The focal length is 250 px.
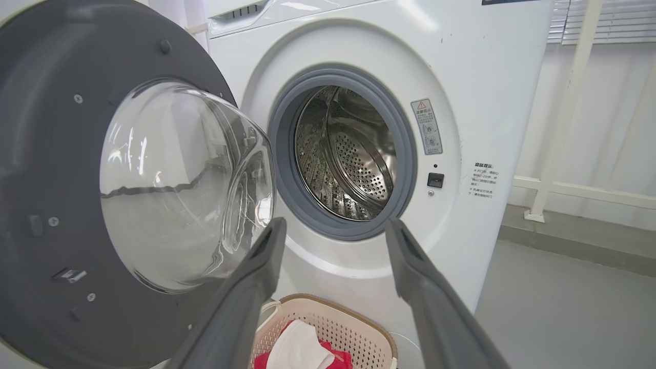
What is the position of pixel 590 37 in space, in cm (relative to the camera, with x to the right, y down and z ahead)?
(93.7, -59.3, 82.0)

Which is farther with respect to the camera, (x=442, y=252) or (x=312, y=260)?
(x=312, y=260)

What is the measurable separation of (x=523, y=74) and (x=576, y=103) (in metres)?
1.111

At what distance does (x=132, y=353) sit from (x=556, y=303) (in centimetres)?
108.4

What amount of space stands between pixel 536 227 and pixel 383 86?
3.561 ft

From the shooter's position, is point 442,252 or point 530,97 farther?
point 442,252

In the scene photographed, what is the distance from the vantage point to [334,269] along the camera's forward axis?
58.6cm

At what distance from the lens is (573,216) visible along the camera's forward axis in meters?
1.140

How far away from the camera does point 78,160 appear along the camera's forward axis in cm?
21.6

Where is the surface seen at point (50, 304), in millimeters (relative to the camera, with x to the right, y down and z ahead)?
(-224, 81, 193)

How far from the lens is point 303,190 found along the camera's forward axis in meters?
0.658

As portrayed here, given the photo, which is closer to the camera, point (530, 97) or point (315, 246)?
point (530, 97)

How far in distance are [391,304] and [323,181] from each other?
0.492 meters

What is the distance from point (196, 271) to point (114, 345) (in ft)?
0.370

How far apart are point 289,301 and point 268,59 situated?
55.0cm

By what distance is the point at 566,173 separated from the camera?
1081 mm

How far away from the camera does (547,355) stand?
0.613 m

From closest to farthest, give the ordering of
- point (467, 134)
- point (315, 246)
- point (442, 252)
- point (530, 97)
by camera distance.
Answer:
point (530, 97) → point (467, 134) → point (442, 252) → point (315, 246)

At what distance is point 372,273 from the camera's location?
1.726ft

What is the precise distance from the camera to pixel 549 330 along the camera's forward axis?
683mm

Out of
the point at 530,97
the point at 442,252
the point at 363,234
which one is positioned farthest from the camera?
the point at 363,234

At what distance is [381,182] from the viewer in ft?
2.836

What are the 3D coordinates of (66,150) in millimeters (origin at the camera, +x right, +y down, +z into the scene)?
(-221, -46, 206)
